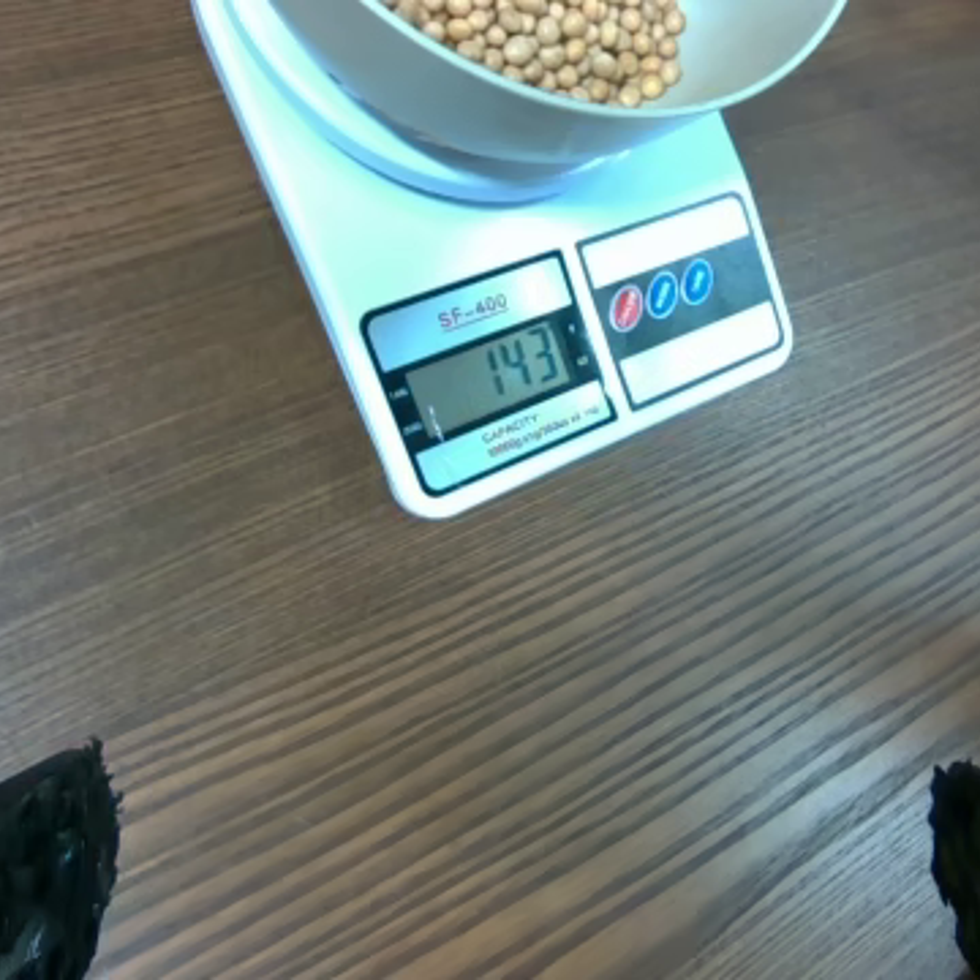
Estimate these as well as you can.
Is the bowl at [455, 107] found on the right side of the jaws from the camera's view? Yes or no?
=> No.
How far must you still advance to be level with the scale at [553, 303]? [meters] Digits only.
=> 0.195
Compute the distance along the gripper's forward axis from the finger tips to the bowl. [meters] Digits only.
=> 0.141
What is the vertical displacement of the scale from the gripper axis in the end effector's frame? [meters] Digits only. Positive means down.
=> -0.006
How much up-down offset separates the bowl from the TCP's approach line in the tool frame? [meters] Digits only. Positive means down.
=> -0.063
